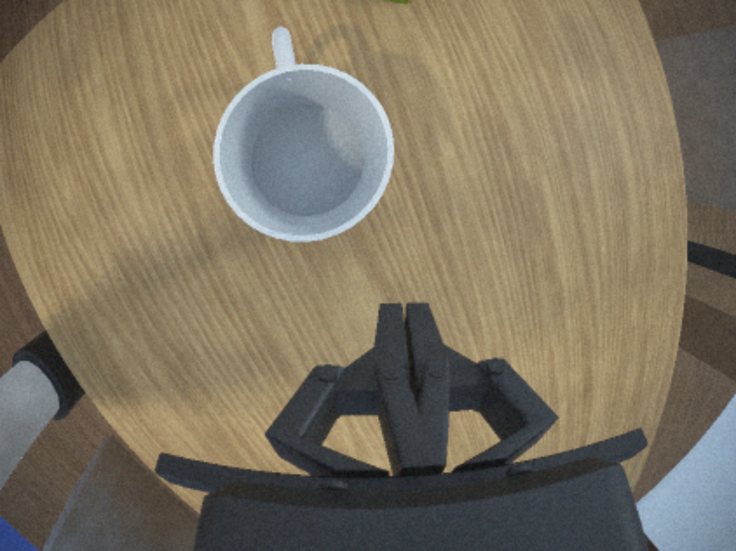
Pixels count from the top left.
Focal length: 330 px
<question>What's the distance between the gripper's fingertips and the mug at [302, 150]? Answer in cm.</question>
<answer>roughly 15.7 centimeters</answer>
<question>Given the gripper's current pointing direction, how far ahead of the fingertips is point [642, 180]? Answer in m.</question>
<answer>0.203 meters.</answer>
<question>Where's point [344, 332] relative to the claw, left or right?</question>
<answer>My answer: left.</answer>
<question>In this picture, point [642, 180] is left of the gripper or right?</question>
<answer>Right.</answer>
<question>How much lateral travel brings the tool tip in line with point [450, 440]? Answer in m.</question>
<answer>0.079 meters right, more or less.</answer>
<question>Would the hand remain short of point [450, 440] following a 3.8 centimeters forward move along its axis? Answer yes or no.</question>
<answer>yes</answer>
